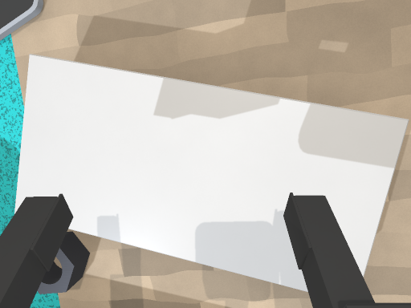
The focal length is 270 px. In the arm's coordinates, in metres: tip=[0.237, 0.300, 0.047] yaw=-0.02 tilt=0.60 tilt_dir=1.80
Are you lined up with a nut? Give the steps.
Nut: at (71, 264)
Where the gripper would land if lowered vertically: (198, 182)
Gap right in the image ≈ -0.097 m
Gap up in the image ≈ -0.067 m
Image right, in the arm's axes = (cos(yaw), sin(yaw)) = (cos(-0.02), sin(-0.02)) = (1.000, -0.020)
Image up, in the arm's axes = (-sin(yaw), cos(yaw)) = (0.020, 1.000)
Move = gap right * image right + gap up * image up = -0.097 * (1.000, -0.020) + (-0.067) * (0.020, 1.000) = (-0.098, -0.065) m
New position = tip + move = (0.237, 0.300) + (-0.098, -0.065) = (0.139, 0.235) m
Length of the move = sqrt((-0.098)^2 + (-0.065)^2) = 0.118 m
Lined up (within 0.02 m)? 0.118 >= 0.02, so no
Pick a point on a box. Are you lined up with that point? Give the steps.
Box: at (201, 164)
Where the gripper would land if lowered vertically: (198, 182)
Gap right in the image ≈ 0.002 m
Gap up in the image ≈ 0.010 m
Image right, in the arm's axes = (cos(yaw), sin(yaw)) = (cos(-0.02), sin(-0.02)) = (1.000, -0.020)
Image up, in the arm's axes = (-sin(yaw), cos(yaw)) = (0.020, 1.000)
Move = gap right * image right + gap up * image up = 0.002 * (1.000, -0.020) + 0.010 * (0.020, 1.000) = (0.002, 0.010) m
New position = tip + move = (0.237, 0.300) + (0.002, 0.010) = (0.239, 0.310) m
Length of the move = sqrt(0.002^2 + 0.010^2) = 0.010 m
Lined up (within 0.02 m)? 0.010 < 0.02, so yes
